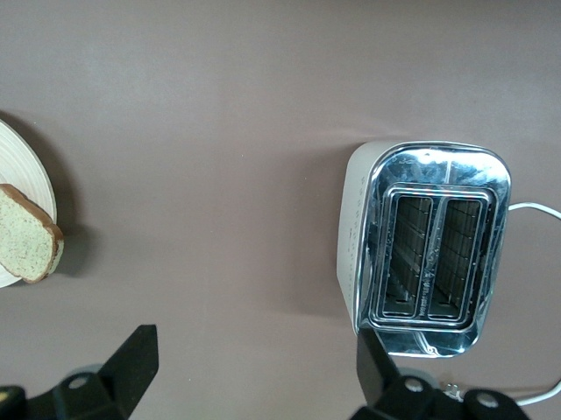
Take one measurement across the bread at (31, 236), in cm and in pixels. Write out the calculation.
Real span ≈ 12.3 cm
Edge pixels: (31, 202), (31, 282)
Span in pixels = 282 − 202 = 80 px
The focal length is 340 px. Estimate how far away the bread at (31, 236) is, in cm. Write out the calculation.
Distance = focal length × real span / span in pixels = 340 × 12.3 / 80 = 52.3 cm
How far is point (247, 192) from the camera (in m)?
0.54
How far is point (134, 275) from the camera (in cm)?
57.6
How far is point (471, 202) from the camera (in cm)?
37.0
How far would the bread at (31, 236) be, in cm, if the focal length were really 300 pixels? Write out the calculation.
Distance = focal length × real span / span in pixels = 300 × 12.3 / 80 = 46.1 cm
